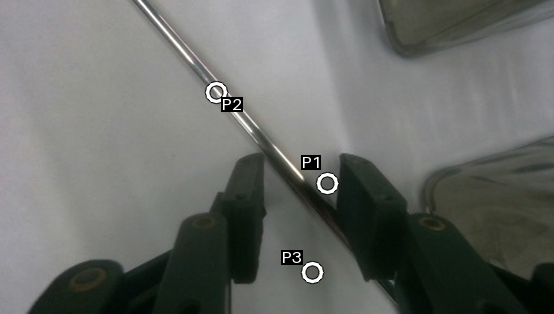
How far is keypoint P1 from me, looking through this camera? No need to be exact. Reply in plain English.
Its depth is about 111 millimetres.

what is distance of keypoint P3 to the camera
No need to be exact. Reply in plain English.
Depth: 115 millimetres.

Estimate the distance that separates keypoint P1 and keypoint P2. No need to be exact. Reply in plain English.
About 55 millimetres apart.

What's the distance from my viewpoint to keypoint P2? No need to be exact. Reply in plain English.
104 millimetres from the camera.

